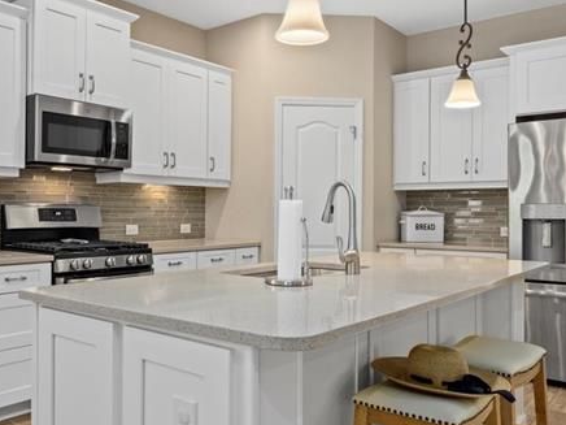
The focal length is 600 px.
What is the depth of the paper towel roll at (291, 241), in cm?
202.3
